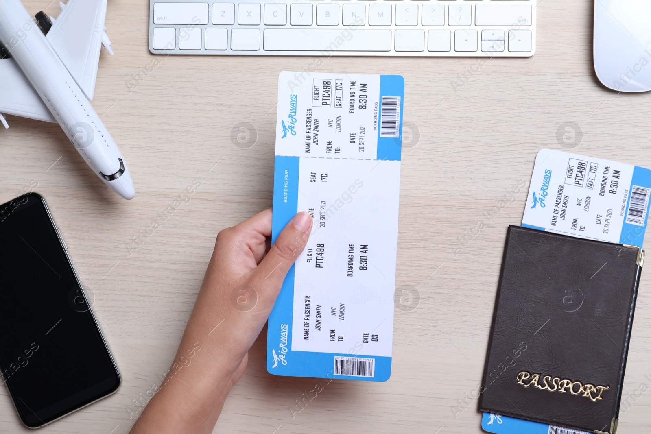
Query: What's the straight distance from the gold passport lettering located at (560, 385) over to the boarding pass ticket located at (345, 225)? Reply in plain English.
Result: Best guess: 0.200 m.
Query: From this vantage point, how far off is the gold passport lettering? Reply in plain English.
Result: Approximately 0.396 m.
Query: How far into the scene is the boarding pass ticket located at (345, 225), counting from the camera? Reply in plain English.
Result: The depth is 0.368 m.
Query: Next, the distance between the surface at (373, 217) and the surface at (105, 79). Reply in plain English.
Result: 0.234 m
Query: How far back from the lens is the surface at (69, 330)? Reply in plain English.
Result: It's about 0.406 m away.
